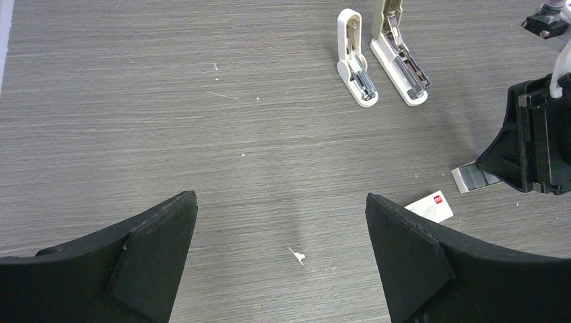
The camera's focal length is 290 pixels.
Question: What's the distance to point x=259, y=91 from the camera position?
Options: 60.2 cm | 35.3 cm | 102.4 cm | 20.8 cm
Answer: 35.3 cm

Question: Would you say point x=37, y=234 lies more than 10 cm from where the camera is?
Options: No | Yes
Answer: Yes

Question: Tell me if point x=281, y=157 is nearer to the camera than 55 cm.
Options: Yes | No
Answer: Yes

